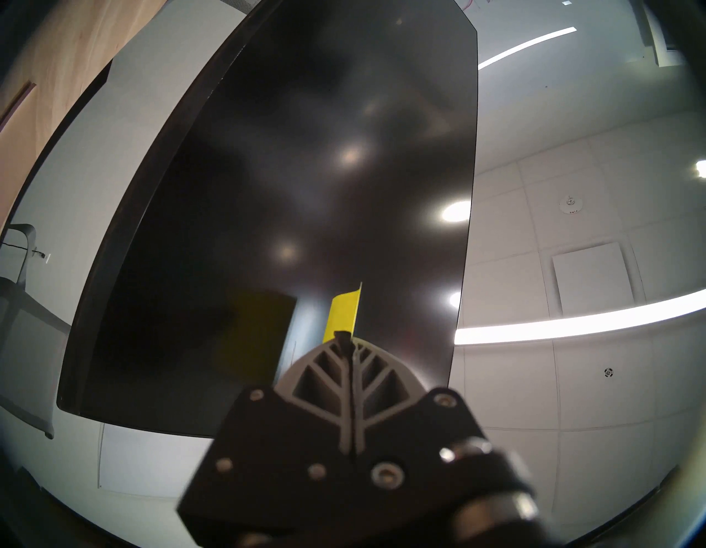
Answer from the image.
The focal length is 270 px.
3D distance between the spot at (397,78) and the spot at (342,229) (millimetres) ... 214
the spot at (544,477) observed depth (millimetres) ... 1233
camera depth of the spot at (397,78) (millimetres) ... 296
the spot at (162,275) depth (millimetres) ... 140
